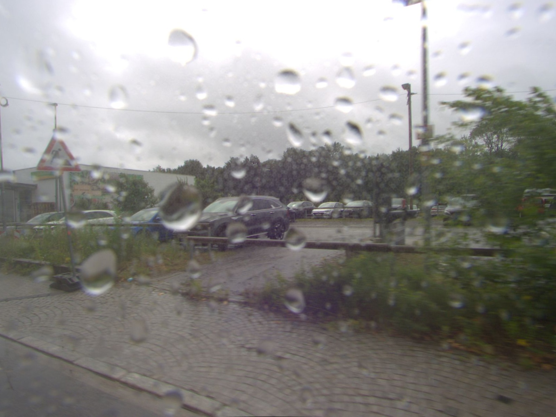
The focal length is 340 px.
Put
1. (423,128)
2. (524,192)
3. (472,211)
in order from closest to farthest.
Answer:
1. (524,192)
2. (472,211)
3. (423,128)

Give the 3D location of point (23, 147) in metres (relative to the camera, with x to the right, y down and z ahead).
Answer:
(-4.65, -1.06, 6.10)

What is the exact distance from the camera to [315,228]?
19.3m

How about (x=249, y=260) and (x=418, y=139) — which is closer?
(x=418, y=139)

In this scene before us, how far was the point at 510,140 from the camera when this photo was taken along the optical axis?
12.1 feet

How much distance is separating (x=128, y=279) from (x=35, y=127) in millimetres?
3256

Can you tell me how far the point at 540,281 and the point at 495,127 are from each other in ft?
5.34

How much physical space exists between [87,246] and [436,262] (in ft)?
26.4

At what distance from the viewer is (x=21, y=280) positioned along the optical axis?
301 inches

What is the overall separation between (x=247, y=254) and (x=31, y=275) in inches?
214

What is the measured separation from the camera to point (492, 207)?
400cm

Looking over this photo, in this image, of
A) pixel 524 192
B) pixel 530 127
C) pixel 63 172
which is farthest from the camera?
pixel 63 172

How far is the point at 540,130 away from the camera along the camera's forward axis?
360cm

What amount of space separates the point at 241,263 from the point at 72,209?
47.0 m

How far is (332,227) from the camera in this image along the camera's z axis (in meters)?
19.8

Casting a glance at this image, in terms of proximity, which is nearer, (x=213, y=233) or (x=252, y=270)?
(x=252, y=270)

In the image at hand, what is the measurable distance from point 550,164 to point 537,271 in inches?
46.6

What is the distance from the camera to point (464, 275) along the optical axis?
378cm

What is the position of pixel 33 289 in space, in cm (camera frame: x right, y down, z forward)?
(-483, 154, 657)

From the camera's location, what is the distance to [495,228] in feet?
13.3

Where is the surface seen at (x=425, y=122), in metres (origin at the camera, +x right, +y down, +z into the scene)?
(2.32, -1.30, 5.48)

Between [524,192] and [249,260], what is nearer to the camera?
[524,192]

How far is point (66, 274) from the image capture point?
7.29 m
